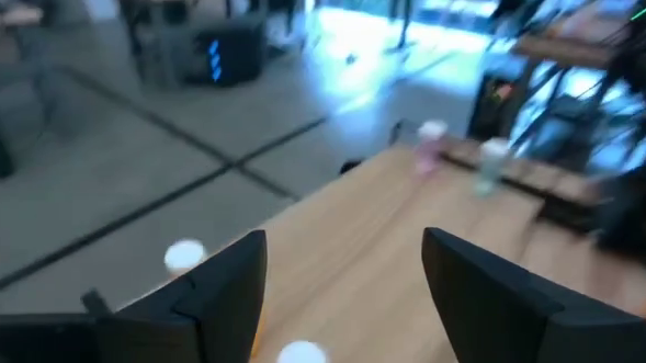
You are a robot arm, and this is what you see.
1. how far do I still have to push forward to be even with the small pink bottle
Roughly is fine.
32 cm.
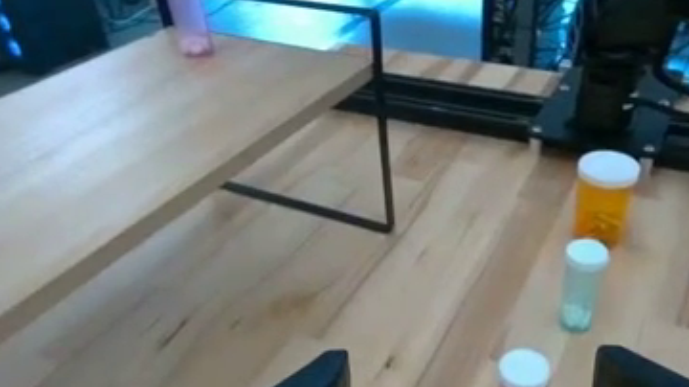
2. how far do I still have to push forward to be even with the small pink bottle @ (x=525, y=370)
Roughly is fine.
19 cm.
